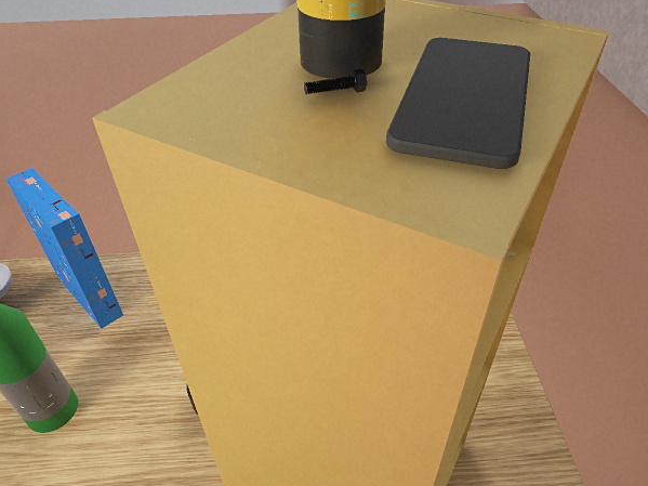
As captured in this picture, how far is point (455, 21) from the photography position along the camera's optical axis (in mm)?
439

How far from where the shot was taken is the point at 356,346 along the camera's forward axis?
33.3cm

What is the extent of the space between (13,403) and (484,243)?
879mm

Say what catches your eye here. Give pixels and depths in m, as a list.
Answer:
- box [66, 245]: 0.928 m
- phone [464, 104]: 0.318 m
- bolt [339, 83]: 0.342 m

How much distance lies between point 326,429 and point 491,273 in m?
0.250

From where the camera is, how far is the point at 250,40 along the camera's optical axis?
0.416 m

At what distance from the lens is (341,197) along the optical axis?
26.6 centimetres

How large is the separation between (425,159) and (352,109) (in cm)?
6.9

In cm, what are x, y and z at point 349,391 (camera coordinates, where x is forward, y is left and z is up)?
(37.2, -1.9, -10.6)

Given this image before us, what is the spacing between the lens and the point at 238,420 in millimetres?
525

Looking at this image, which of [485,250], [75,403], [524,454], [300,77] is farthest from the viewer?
[75,403]

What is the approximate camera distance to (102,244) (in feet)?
8.688

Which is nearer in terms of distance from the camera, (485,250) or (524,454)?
(485,250)

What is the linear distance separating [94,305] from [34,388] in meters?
0.227

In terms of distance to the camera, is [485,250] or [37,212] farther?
[37,212]

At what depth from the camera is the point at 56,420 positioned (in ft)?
2.976

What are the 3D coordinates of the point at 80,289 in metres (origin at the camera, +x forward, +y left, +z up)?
(1.010, 0.468, -0.090)

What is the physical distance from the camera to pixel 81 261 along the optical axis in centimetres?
96.6
